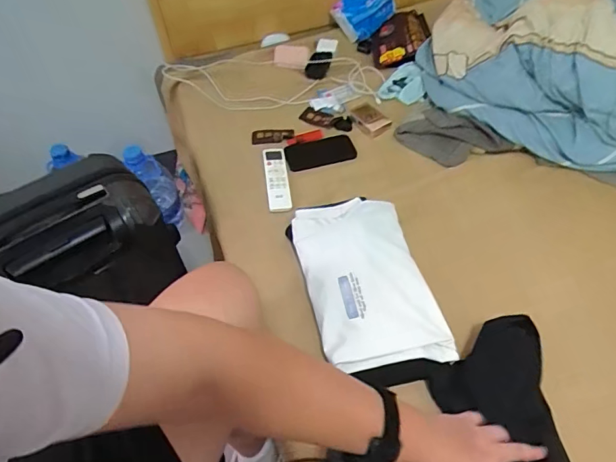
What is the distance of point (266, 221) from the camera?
2.789 ft

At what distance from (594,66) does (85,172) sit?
931mm

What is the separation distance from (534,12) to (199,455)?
3.038 ft

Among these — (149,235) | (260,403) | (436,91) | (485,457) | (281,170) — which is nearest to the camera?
(260,403)

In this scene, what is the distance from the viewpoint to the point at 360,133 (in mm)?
966

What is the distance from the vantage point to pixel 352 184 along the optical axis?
2.898 feet

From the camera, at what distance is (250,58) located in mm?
1102

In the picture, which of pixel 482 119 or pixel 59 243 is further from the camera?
pixel 482 119

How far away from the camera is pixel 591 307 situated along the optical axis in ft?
2.35

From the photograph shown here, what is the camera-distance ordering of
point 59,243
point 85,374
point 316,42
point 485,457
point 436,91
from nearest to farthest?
point 85,374, point 485,457, point 59,243, point 436,91, point 316,42

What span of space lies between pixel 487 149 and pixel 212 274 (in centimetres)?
62.2

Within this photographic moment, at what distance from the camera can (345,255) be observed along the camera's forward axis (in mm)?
746

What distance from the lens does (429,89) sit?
100.6 centimetres

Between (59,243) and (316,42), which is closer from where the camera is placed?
(59,243)

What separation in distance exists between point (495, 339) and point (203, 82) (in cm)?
80.5

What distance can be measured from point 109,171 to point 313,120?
1.419 ft

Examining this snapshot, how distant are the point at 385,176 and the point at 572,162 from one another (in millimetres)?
364

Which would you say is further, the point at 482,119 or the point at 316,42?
the point at 316,42

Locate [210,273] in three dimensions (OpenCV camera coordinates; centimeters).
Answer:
(-12.7, 5.5, 59.2)

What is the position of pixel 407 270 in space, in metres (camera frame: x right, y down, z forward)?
(0.164, 0.064, 0.751)

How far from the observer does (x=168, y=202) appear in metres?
1.29

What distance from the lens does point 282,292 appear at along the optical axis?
2.442ft

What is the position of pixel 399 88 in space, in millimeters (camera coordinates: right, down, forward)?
(206, -322, 1032)
